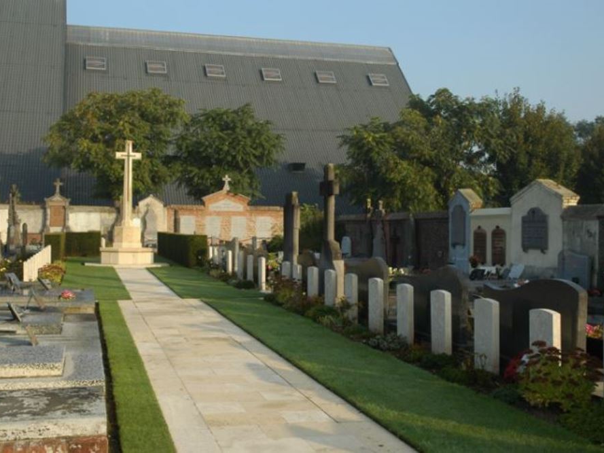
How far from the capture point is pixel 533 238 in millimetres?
21131

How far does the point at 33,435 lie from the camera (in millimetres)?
6231

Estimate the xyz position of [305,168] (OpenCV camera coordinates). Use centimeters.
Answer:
(22, -376, 5444)

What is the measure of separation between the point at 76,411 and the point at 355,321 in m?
7.56

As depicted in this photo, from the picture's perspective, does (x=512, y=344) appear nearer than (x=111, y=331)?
Yes

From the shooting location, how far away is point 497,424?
7439 mm

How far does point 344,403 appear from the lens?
8310 mm

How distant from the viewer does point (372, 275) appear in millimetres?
14085

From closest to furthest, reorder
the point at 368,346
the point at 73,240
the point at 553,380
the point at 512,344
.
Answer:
the point at 553,380 < the point at 512,344 < the point at 368,346 < the point at 73,240

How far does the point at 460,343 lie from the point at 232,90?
50163mm

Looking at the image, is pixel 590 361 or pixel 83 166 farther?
pixel 83 166

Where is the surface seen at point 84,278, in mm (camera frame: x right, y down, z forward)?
(-6331, 1523, 24537)

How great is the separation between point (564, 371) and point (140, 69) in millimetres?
54442

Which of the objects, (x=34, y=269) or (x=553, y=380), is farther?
(x=34, y=269)

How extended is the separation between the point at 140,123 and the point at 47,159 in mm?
5618

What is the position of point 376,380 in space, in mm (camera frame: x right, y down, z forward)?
(816, 1699, 9323)

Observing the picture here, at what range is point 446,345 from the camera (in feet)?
34.8

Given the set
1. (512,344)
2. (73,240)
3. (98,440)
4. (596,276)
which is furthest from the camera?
(73,240)

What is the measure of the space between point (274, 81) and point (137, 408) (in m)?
54.7

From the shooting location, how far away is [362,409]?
7984 mm

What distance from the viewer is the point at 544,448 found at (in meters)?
6.69

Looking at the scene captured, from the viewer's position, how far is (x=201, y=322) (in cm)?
1451

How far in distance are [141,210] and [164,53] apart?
1936cm
